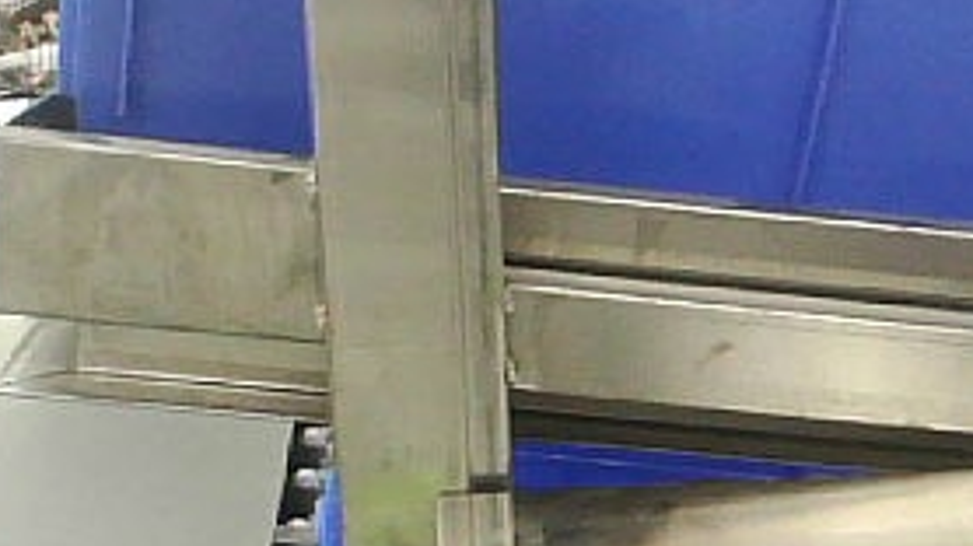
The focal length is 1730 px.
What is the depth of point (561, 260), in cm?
64.9
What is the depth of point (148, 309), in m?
0.637
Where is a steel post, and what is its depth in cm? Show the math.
Pixel: (393, 159)
Edge pixels: (318, 154), (496, 145)
Span in the image = sqrt((496 - 318)**2 + (154 - 145)**2) = 178 px
Actual span ~ 5.9 cm
Depth = focal length * actual span / span in the image = 1730 * 5.9 / 178 = 57.3 cm
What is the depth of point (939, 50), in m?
0.716
